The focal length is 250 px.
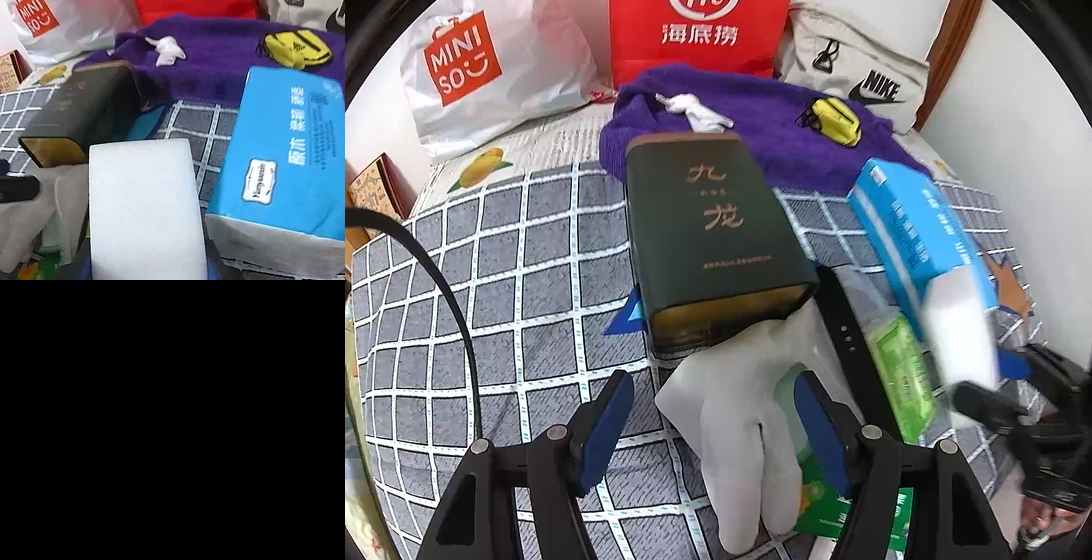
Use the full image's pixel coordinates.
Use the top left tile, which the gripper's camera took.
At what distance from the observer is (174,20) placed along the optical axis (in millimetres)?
415

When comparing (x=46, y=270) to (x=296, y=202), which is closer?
(x=296, y=202)

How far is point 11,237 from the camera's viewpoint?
151 millimetres

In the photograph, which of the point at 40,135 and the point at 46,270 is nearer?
the point at 46,270

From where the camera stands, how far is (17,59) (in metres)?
0.742

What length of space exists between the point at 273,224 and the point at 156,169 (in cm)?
6.1

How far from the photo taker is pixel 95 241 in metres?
0.094

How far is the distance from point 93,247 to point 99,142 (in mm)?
124

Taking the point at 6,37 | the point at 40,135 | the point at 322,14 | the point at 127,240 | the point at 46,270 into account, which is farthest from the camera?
the point at 6,37

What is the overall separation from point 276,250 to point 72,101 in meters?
0.201

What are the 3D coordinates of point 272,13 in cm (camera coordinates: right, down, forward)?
(18.1, -23.2, 37.6)

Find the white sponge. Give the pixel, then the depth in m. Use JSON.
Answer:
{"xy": [145, 225], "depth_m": 0.097}

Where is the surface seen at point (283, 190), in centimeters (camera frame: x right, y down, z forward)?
(5.6, 2.3, 11.4)

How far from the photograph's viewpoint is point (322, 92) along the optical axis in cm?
16.4

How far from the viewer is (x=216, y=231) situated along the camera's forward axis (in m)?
0.122

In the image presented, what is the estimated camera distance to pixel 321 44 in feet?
0.994

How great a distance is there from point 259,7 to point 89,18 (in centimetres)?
30.9

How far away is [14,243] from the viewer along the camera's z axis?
5.88 inches
